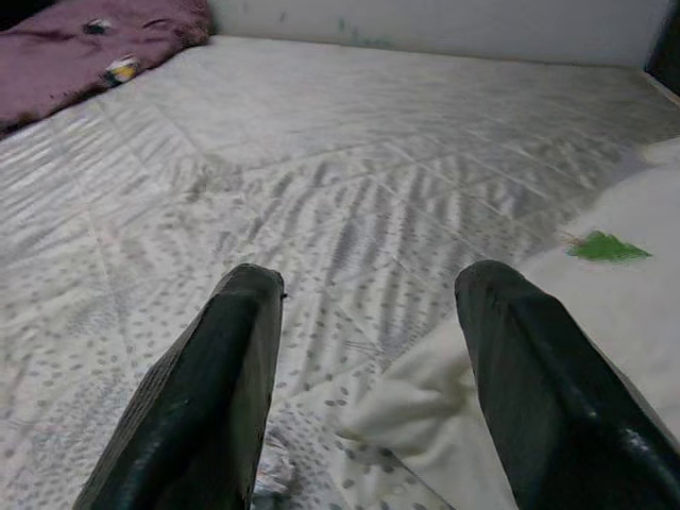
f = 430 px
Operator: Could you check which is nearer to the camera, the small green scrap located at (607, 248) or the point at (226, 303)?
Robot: The point at (226, 303) is closer.
